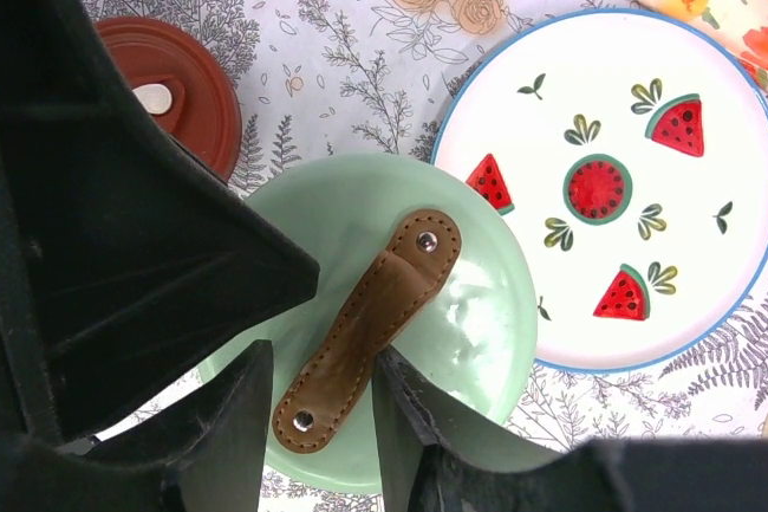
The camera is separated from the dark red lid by 11.0in.
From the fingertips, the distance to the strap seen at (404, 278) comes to 1.3in.
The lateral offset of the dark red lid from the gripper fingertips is 3.5in left.
